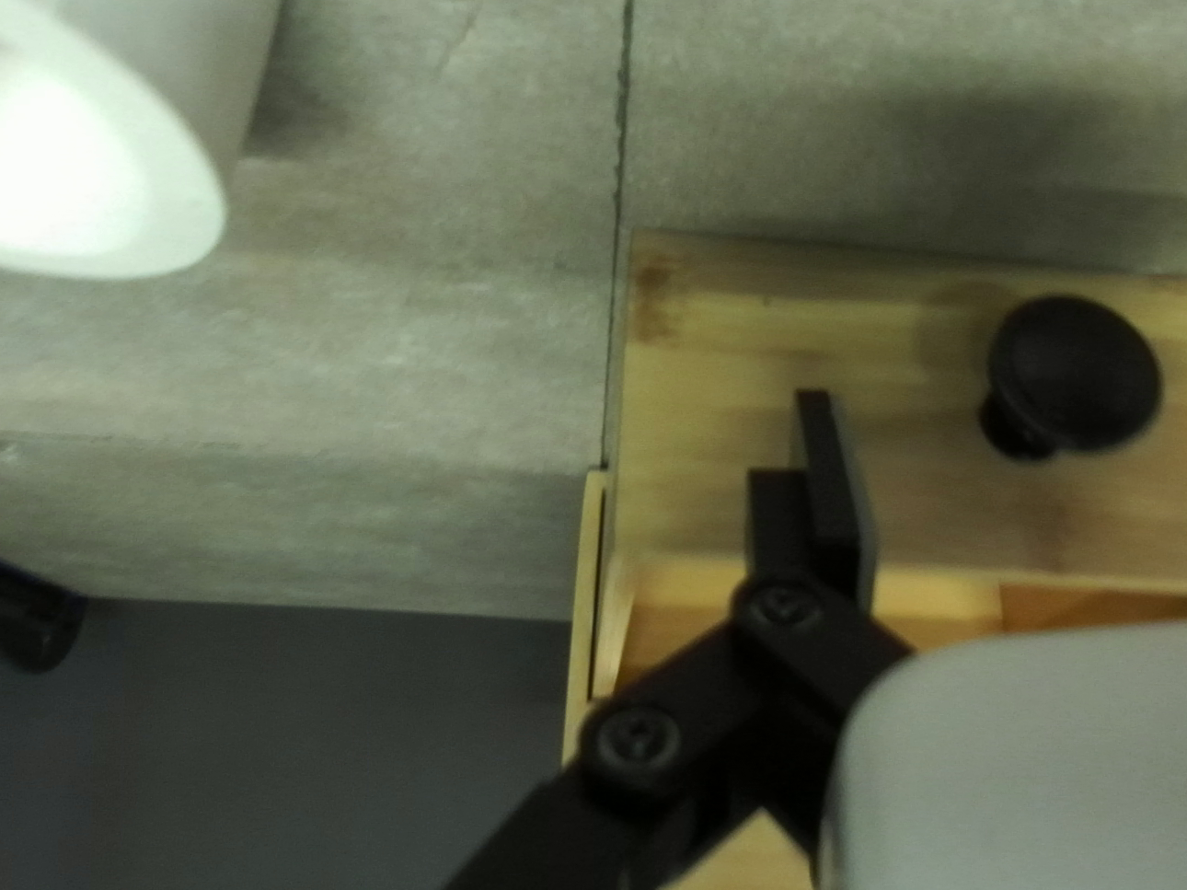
> To grasp the black round knob, what opening width is needed? [mm] A rough figure will do. Digits only.
29
> Work out how far the black round knob at x=1077, y=374 is from the white hollow cylinder at x=191, y=16. [mm] A rough figure will do. Digits only.
135
> Which is nearest the camera out of the black round knob and the white hollow cylinder?
white hollow cylinder
